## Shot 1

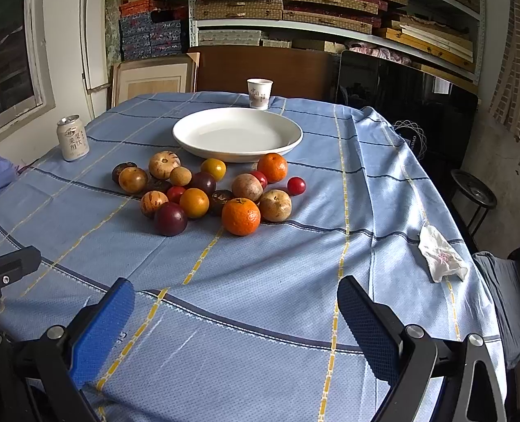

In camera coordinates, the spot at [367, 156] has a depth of 0.499 m.
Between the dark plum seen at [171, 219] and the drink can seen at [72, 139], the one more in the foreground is the dark plum.
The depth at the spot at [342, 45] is 1.276 m.
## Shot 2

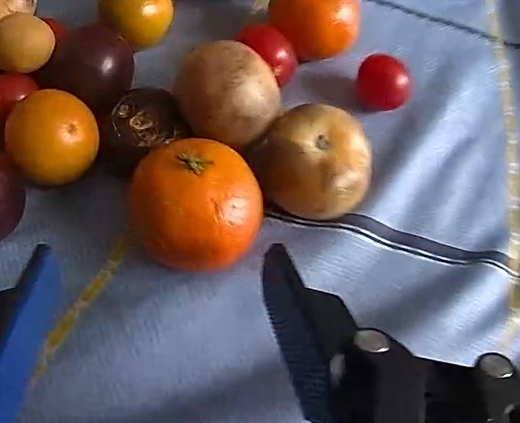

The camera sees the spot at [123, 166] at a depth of 0.172 m.
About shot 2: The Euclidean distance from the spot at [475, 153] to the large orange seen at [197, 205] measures 0.146 m.
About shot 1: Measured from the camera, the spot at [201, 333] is 0.186 m away.
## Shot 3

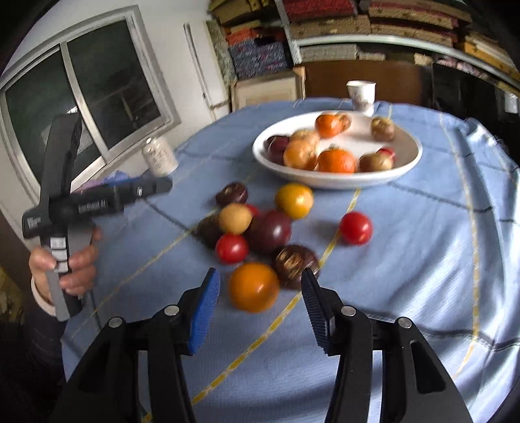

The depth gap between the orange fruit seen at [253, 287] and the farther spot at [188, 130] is 1.225 m.
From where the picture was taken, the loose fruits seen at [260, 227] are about 0.171 m away.
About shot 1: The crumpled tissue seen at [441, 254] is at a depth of 0.273 m.
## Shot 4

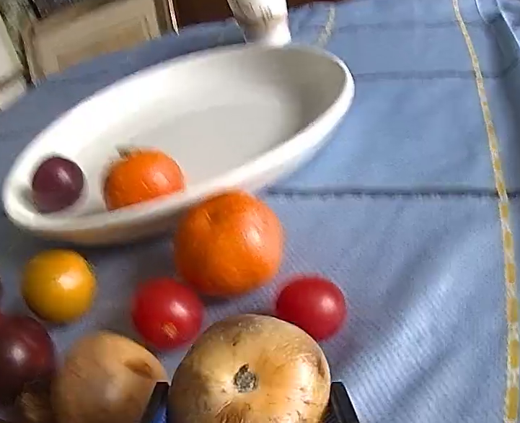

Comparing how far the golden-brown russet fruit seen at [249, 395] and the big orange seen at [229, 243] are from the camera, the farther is the big orange.
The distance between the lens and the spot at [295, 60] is 0.352 m.
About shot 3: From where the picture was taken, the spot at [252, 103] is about 1.382 m away.
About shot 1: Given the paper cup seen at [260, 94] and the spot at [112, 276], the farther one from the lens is the paper cup seen at [260, 94].
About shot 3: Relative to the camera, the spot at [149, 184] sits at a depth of 0.162 m.
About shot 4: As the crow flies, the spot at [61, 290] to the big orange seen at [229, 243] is 0.088 m.
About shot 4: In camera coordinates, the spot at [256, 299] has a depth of 0.194 m.
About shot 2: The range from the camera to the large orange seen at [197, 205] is 0.139 m.
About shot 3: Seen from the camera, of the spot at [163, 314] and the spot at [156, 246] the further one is the spot at [156, 246].
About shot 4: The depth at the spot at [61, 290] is 0.196 m.
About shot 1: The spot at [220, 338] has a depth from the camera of 0.187 m.
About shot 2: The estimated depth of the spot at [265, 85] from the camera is 0.164 m.
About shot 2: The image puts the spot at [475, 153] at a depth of 0.205 m.
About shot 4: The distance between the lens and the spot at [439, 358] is 0.146 m.
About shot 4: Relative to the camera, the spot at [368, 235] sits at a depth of 0.208 m.
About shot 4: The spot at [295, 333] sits 0.114 m from the camera.
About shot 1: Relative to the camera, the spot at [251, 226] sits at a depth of 0.290 m.
